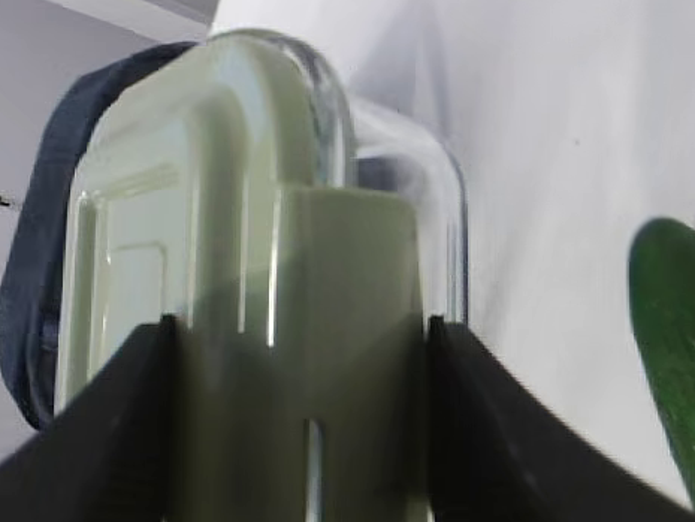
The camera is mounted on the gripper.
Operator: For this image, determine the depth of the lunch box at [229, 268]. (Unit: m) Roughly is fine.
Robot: 0.11 m
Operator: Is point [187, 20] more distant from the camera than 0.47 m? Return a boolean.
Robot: true
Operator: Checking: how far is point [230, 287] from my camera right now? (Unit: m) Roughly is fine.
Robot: 0.11 m
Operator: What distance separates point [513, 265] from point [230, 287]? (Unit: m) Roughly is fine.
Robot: 0.27 m
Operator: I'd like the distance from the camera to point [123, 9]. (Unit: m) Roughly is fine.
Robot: 1.12 m
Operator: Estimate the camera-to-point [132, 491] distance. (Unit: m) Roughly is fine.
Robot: 0.08 m
